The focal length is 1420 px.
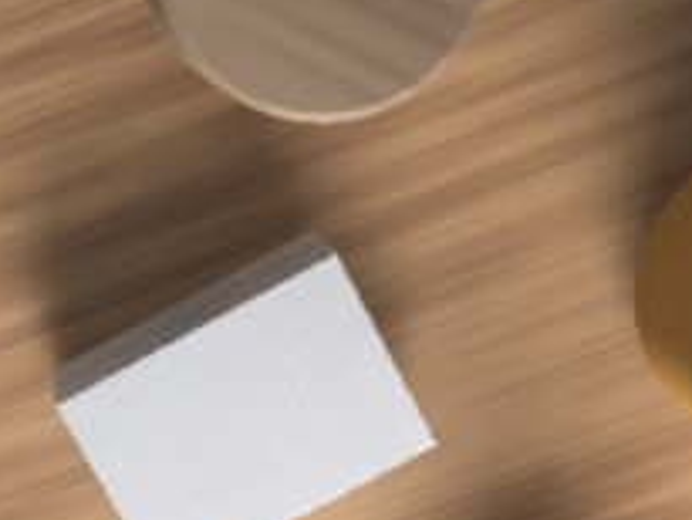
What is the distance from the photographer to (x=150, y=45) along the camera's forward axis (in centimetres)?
20.1

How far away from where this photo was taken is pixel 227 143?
0.676 ft

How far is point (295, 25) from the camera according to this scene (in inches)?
6.71

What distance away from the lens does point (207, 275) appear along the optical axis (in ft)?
0.688
